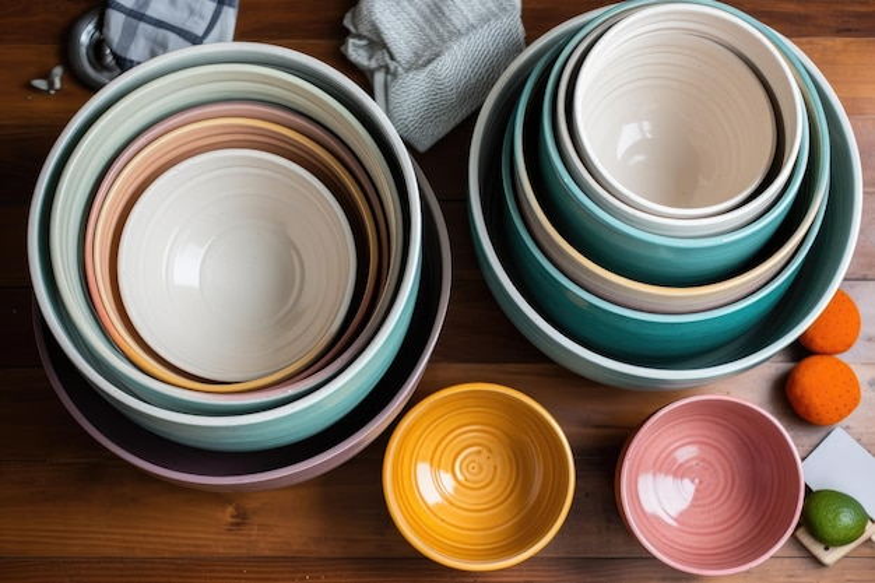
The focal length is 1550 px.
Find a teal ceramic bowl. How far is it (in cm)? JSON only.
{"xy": [160, 394], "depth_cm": 108.8}
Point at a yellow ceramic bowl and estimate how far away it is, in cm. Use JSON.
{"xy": [478, 477], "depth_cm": 126.2}
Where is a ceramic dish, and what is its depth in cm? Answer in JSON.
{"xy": [280, 457], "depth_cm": 119.1}
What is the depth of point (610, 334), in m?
1.175
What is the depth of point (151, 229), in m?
1.185
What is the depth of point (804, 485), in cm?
123.8
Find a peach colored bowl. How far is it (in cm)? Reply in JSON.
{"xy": [197, 143], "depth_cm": 117.8}
